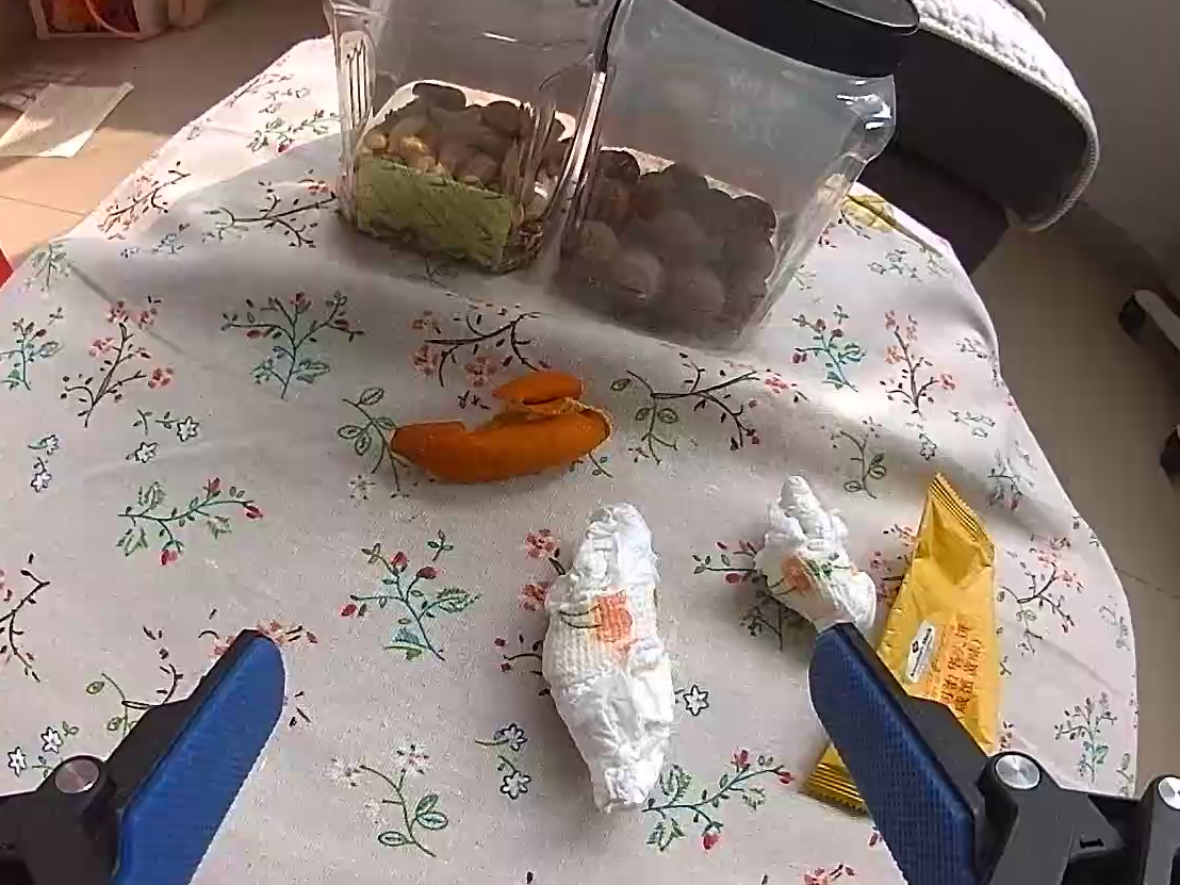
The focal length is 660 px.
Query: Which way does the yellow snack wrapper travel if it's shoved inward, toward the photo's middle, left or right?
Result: Left
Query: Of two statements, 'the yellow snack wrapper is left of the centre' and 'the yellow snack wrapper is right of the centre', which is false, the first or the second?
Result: The first
